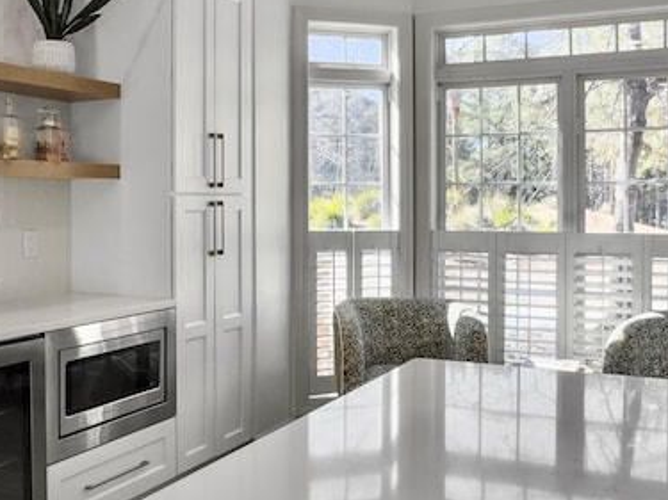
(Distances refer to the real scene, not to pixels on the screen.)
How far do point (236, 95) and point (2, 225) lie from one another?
120 centimetres

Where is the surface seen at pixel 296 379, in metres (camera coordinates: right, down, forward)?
(-0.21, 0.72, 4.55)

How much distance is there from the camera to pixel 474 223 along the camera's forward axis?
4.65 meters

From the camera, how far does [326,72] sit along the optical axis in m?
4.53

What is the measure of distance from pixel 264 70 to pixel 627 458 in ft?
11.1

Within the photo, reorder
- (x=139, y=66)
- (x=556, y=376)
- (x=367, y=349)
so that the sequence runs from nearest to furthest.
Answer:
(x=556, y=376), (x=139, y=66), (x=367, y=349)

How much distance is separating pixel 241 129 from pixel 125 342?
125 centimetres

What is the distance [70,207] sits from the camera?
363cm

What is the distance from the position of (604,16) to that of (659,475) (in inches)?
145

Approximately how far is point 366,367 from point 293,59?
5.65 feet

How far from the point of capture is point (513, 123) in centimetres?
455

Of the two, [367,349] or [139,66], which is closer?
[139,66]

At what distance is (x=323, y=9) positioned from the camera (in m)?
4.45

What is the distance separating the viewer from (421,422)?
136 centimetres

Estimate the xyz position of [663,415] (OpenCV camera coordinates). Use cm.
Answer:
(57, 28, 143)

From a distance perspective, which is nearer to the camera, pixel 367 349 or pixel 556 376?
pixel 556 376

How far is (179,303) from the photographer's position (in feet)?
11.3

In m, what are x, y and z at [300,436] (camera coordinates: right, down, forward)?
(-0.05, 0.29, 1.29)

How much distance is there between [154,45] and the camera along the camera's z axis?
3407mm

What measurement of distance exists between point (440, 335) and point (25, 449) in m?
2.15

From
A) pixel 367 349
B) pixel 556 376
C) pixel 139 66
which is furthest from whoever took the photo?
pixel 367 349

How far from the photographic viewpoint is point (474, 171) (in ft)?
15.2
